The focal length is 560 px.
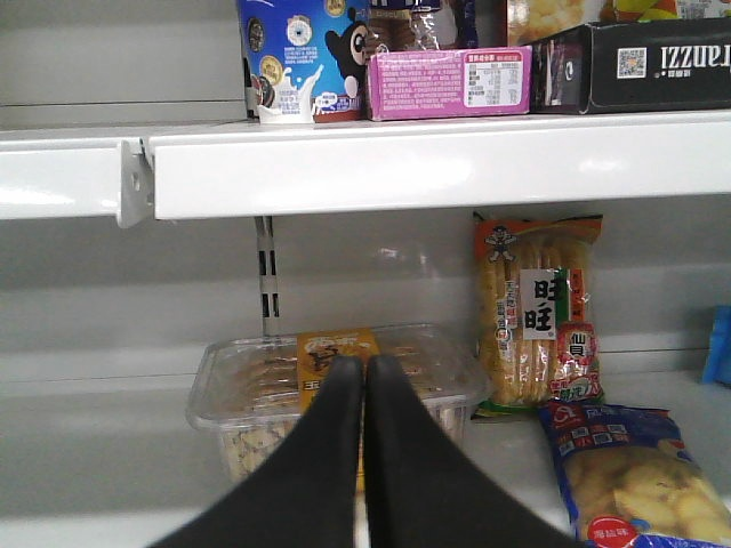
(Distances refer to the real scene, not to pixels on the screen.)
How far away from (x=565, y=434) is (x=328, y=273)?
0.940 feet

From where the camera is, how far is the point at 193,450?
53.9cm

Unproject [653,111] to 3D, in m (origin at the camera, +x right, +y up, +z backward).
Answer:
(0.132, 0.067, -0.259)

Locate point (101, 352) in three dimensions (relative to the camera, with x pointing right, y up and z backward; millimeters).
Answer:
(-297, -108, -642)

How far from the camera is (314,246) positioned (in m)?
0.617

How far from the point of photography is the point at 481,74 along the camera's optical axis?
1.002 feet

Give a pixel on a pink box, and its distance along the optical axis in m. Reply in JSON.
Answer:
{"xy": [449, 82], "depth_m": 0.305}

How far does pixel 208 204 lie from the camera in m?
0.215

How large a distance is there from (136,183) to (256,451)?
272 mm

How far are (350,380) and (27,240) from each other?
0.616 m

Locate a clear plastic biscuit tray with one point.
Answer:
(262, 386)

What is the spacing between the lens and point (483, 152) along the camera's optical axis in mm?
220

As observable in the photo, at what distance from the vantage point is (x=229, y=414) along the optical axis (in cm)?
43.4

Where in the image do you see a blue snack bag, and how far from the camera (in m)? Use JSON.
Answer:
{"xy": [623, 469], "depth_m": 0.431}

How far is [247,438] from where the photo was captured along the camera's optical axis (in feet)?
1.436

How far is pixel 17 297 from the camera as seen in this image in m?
0.620

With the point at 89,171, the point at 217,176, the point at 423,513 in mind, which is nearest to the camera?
the point at 423,513

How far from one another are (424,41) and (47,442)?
520 mm

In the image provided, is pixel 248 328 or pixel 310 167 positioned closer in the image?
pixel 310 167

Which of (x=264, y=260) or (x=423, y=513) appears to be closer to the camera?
(x=423, y=513)
